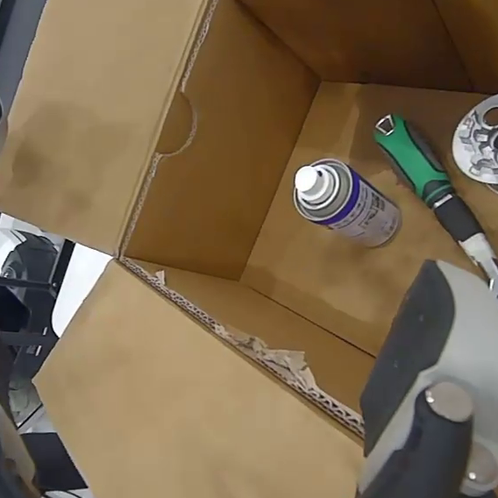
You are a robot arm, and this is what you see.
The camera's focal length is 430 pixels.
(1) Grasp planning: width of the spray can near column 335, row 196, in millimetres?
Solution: 40 mm wide.
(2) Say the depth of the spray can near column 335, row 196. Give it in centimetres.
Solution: Around 27.6 cm.
